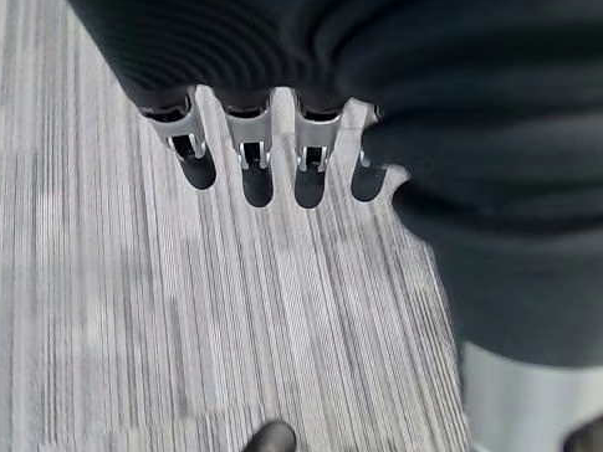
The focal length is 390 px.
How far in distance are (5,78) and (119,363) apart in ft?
1.787

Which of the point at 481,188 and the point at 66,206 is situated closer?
the point at 481,188

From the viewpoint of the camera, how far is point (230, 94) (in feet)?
0.313

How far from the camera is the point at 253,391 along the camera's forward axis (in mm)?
556

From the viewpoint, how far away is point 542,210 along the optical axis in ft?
0.169

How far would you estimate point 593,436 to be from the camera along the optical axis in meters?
0.060

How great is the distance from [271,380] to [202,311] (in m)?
0.151

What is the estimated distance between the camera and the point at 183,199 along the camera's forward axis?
2.153ft

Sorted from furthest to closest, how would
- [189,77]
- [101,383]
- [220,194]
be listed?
[220,194]
[101,383]
[189,77]

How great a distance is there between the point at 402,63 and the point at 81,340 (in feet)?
2.085

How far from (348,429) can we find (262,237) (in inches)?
12.75

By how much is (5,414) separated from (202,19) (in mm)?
662

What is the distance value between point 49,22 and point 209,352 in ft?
2.238

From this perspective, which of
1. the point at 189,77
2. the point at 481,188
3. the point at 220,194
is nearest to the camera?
the point at 481,188

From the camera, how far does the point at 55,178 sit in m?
0.643

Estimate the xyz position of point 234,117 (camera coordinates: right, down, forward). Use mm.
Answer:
(-24, -37, 138)

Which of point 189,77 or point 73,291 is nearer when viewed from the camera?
point 189,77

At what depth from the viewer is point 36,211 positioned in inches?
24.37

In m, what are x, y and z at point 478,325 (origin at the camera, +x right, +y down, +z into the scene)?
(0.029, 0.017, 0.063)

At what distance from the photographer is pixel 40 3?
75.9 cm

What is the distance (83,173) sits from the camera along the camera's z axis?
2.143 ft

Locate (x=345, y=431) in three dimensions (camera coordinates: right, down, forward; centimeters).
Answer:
(6.3, 30.3, 54.8)

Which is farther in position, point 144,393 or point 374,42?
point 144,393
